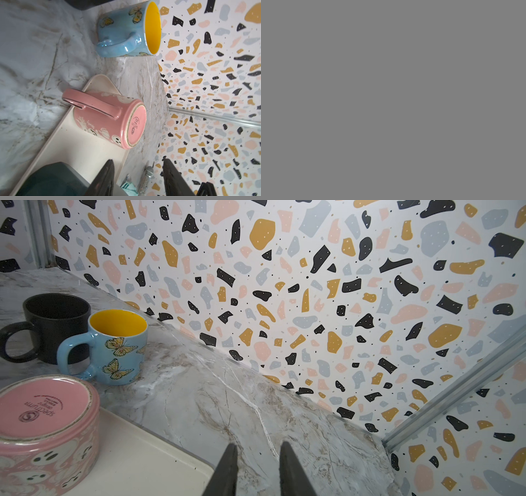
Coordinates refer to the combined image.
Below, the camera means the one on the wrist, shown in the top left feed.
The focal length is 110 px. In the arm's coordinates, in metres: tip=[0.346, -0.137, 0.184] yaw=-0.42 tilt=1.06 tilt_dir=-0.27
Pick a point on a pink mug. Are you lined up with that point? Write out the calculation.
Pink mug: at (103, 122)
Where the gripper would land, going straight down: (40, 119)
Error right in the picture ≈ 0.048 m
Error up in the picture ≈ -0.007 m
Picture right, in the arm's axes = (cos(yaw), sin(yaw)) = (cos(-0.42), sin(-0.42)) = (0.913, -0.408)
Picture up, in the arm's axes = (-sin(yaw), cos(yaw)) = (0.408, 0.913)
Move = error right × picture right + error up × picture up = 0.048 × (0.913, -0.408) + (-0.007) × (0.408, 0.913) = (0.041, -0.026) m
New position = tip + move = (0.346, -0.137) + (0.041, -0.026) = (0.387, -0.163) m
Length of the move = √(0.041² + (-0.026)²) = 0.049 m
Lined up (within 0.02 m)? 0.049 ≥ 0.02, so no
